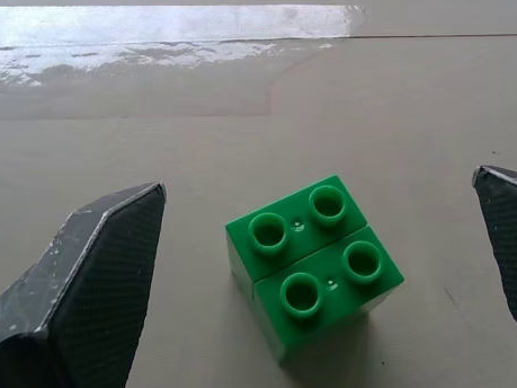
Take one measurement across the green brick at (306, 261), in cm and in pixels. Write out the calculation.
True size: about 3.3 cm
Edge pixels: (272, 203), (343, 323)
Size in the image = sqrt((343 - 272)^2 + (323 - 203)^2) = 139 px
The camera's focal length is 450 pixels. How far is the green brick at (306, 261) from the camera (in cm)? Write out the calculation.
Depth = focal length * true size / size in the image = 450 * 3.3 / 139 = 10.7 cm
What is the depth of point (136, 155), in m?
0.154
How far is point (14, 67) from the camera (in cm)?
17.3
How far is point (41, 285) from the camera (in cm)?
6.2
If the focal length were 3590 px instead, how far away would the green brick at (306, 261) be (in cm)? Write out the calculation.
Depth = focal length * true size / size in the image = 3590 * 3.3 / 139 = 85.2 cm
